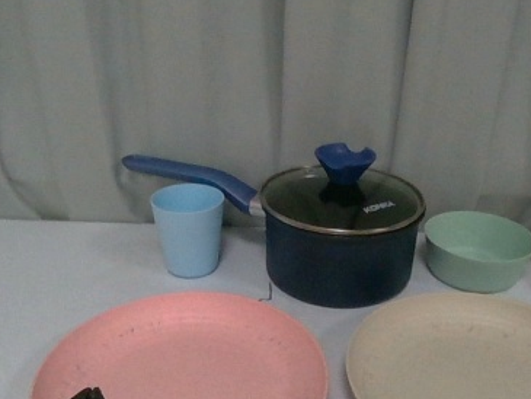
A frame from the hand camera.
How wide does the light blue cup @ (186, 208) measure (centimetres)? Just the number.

6.4

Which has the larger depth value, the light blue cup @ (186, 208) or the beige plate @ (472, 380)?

light blue cup

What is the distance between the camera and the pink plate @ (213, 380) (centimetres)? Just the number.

48.3

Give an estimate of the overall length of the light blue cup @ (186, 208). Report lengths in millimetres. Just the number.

102

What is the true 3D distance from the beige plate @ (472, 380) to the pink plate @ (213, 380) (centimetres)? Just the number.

21.5

